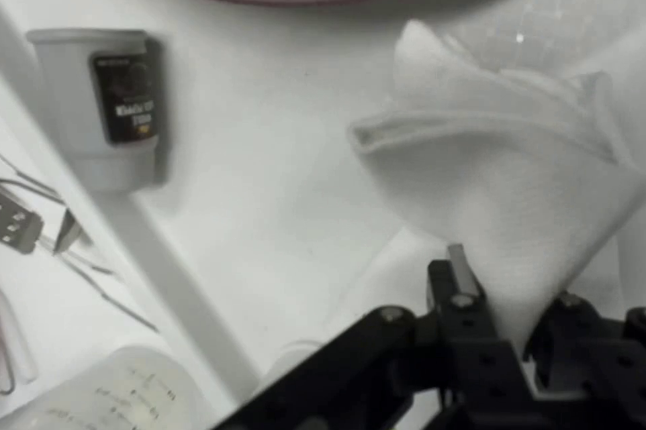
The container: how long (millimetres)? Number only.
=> 70
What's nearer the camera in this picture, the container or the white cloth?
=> white cloth
